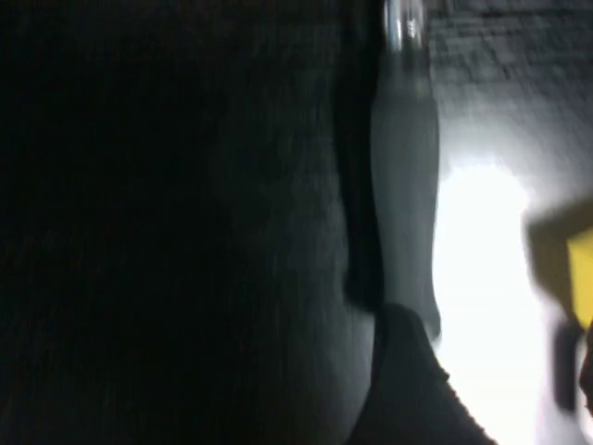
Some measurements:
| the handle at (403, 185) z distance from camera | 176mm |
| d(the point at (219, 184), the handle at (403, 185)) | 57mm |
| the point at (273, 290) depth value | 188mm |
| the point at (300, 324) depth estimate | 194mm |
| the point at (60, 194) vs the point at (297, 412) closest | The point at (60, 194) |
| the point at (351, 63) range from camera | 174mm |
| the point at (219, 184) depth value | 173mm |
